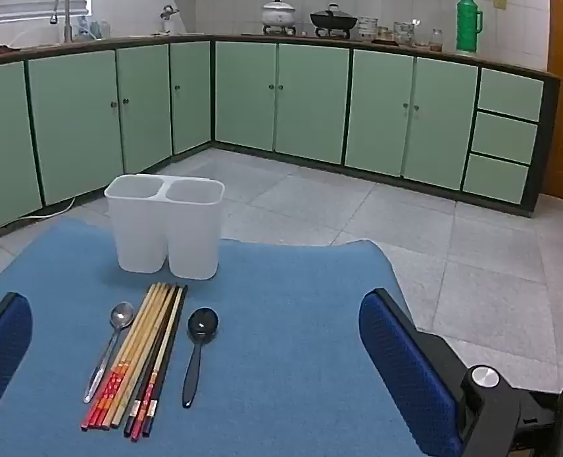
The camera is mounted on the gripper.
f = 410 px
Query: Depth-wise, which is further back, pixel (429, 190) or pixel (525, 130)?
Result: Pixel (429, 190).
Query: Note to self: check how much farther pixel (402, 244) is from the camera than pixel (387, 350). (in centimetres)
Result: 162 cm.
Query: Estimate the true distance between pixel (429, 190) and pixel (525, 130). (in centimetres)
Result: 67 cm.
